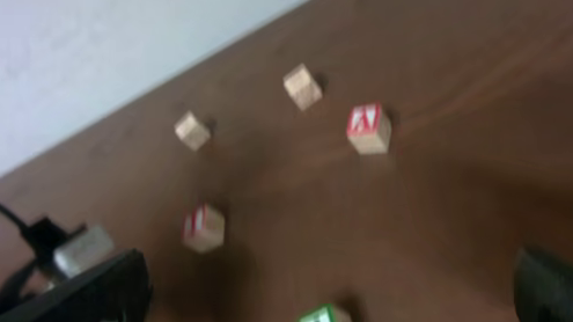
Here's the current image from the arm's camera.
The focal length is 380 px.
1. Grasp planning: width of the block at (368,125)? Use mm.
The span of the block at (368,125) from edge to edge is 41 millimeters.
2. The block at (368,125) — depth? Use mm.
The block at (368,125) is at a depth of 337 millimeters.
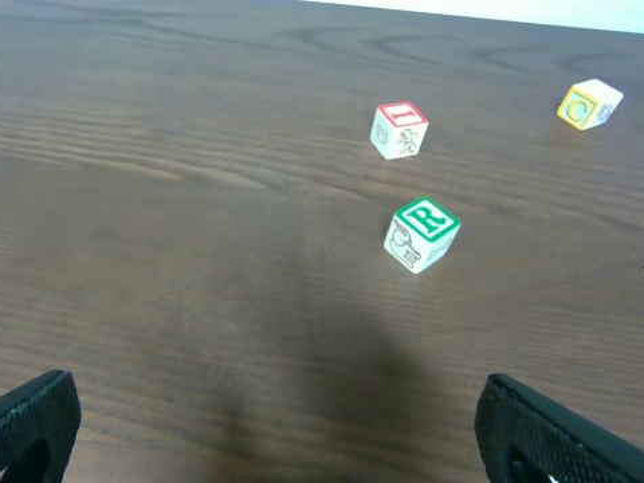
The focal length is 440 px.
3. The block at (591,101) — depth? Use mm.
The block at (591,101) is at a depth of 368 millimeters.
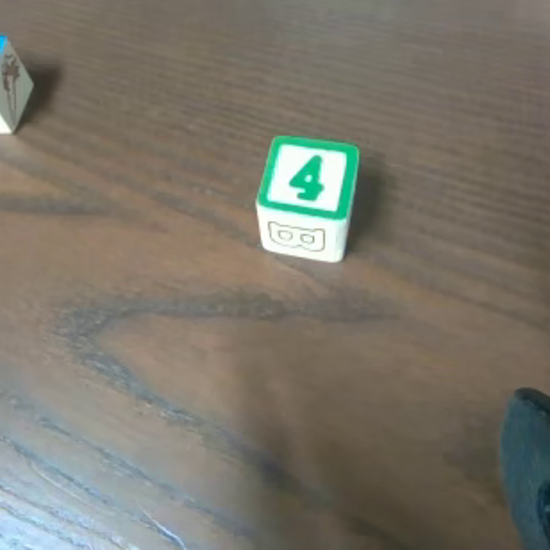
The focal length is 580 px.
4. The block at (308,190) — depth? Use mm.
The block at (308,190) is at a depth of 187 millimeters.
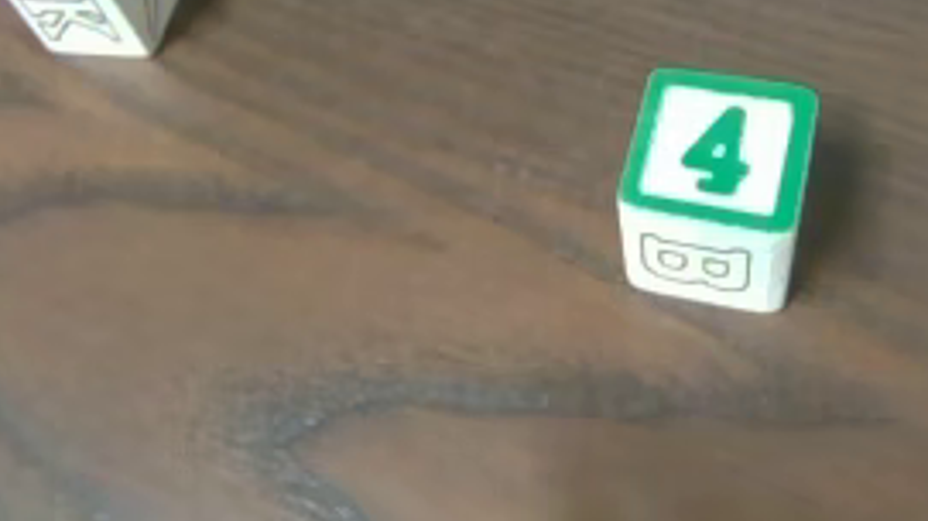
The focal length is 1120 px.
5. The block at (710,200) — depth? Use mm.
The block at (710,200) is at a depth of 184 millimeters.
